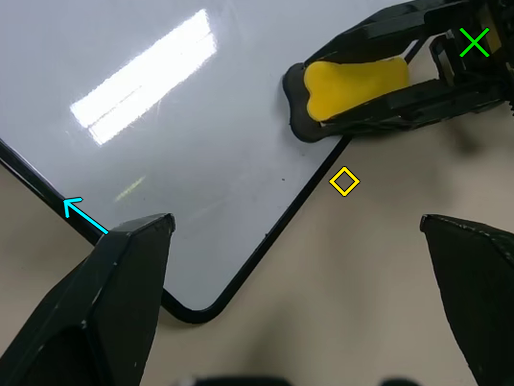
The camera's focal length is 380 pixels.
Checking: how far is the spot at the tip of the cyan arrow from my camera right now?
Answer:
4.3 inches
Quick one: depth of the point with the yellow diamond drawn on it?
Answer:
6.6 inches
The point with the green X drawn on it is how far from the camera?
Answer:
5.9 inches
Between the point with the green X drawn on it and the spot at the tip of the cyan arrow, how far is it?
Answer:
6.4 inches
